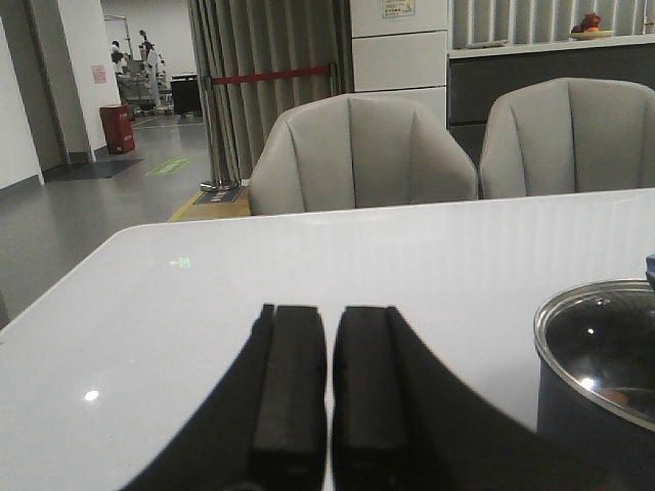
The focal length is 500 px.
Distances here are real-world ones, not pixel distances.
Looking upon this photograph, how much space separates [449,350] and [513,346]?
57 mm

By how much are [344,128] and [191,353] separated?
2.511 feet

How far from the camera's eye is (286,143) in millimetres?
1098

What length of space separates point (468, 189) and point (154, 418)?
2.626 feet

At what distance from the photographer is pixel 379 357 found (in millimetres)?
97

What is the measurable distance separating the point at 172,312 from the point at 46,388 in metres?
0.144

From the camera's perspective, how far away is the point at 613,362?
380 mm

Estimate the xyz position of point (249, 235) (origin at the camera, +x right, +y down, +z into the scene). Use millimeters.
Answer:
(-123, 20, 780)

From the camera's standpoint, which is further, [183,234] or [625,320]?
[183,234]

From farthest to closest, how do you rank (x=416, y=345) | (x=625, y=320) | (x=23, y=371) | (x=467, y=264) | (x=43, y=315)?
(x=467, y=264) → (x=43, y=315) → (x=23, y=371) → (x=625, y=320) → (x=416, y=345)

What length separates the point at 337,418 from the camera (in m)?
0.087

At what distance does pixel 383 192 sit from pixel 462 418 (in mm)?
1076

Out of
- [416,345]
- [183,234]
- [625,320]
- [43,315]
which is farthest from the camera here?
[183,234]

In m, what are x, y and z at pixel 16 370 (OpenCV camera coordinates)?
(-0.298, 0.142, 0.484)

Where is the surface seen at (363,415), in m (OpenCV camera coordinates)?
(0.006, 0.032, 0.085)

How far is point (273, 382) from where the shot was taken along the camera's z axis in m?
0.087

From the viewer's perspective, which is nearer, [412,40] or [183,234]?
[183,234]

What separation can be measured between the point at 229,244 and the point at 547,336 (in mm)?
512

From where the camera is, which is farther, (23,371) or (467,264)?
(467,264)

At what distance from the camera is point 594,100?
1124 millimetres

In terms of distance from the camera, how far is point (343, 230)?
787mm

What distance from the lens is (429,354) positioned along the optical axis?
9.4 cm

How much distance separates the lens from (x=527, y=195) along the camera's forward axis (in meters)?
1.123
